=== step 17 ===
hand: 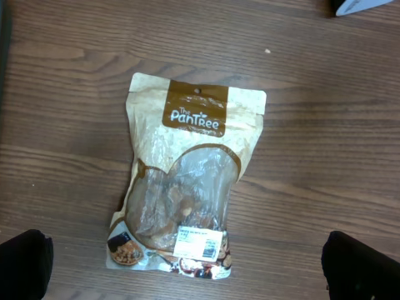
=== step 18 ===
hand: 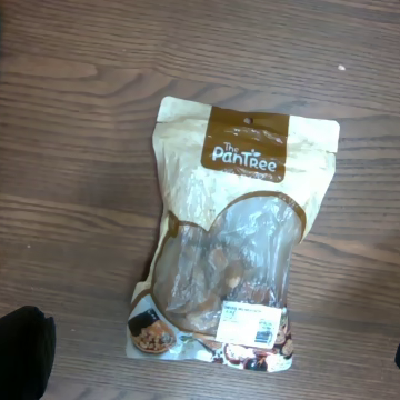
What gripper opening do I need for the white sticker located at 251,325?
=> Best guess: 5.1 cm.
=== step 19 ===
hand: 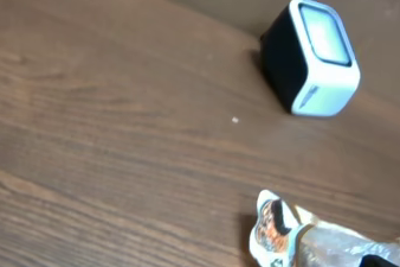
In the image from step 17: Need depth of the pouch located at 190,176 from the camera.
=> Its depth is about 29.7 cm.
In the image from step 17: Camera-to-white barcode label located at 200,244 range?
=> Around 29.6 cm.
